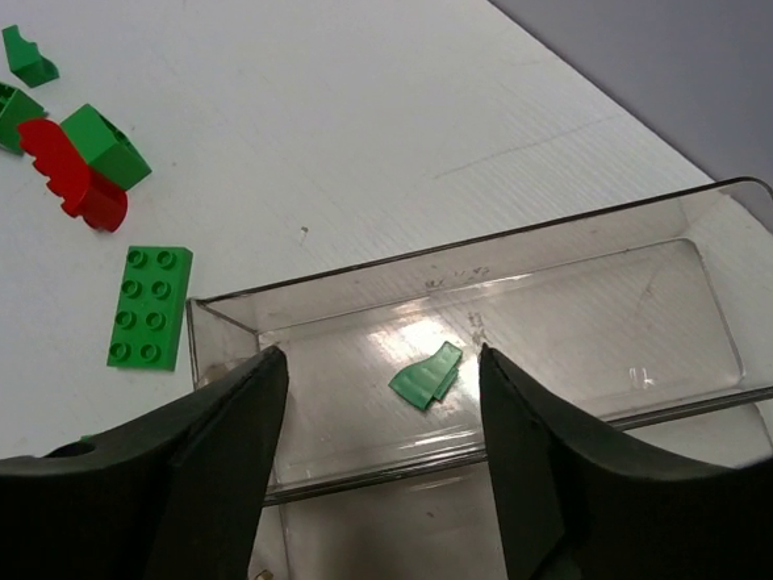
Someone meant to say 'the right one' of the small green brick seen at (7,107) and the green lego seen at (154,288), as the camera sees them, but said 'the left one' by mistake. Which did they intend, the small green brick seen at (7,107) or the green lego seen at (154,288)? the green lego
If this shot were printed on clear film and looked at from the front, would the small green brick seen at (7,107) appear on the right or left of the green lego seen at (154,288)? left
